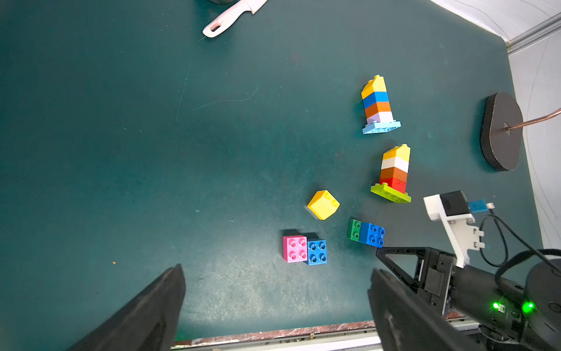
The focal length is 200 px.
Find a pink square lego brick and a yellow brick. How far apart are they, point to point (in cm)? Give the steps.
Pink square lego brick: at (294, 244), depth: about 28.5 cm
Yellow brick: at (324, 205), depth: about 30.0 cm
Gap across the image: about 6.9 cm
Depth gap = 30.0 - 28.5 = 1.5 cm
Straight-line distance = sqrt(gap across the image^2 + depth gap^2) = sqrt(6.9^2 + 1.5^2) = 7.1 cm
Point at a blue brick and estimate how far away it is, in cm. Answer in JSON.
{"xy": [316, 245], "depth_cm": 29.7}
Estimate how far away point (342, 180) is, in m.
0.344
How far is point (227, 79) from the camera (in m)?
0.310
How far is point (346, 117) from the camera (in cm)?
36.6
